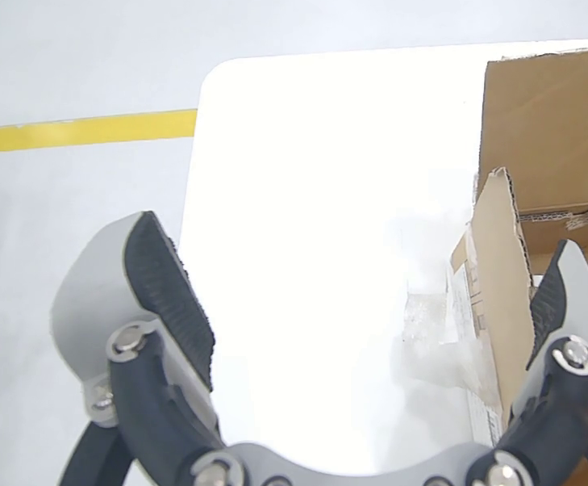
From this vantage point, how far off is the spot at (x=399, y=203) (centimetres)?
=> about 46.0 cm
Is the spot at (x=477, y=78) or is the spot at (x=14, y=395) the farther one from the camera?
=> the spot at (x=14, y=395)
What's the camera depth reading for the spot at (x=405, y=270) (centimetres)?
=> about 44.1 cm
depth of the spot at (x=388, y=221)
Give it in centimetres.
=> about 45.8 cm
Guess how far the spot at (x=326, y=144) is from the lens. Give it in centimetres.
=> about 49.9 cm
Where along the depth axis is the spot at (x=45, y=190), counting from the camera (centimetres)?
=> about 138.4 cm
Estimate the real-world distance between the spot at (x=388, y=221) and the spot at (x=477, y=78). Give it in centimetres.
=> about 23.3 cm
